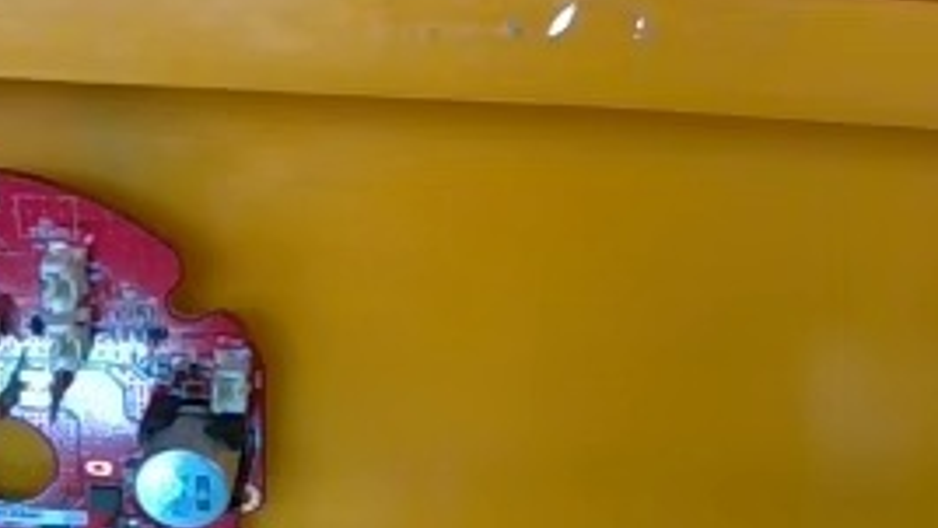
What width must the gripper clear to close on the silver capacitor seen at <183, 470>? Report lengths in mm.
about 16 mm

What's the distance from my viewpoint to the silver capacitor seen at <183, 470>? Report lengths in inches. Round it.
about 9 in

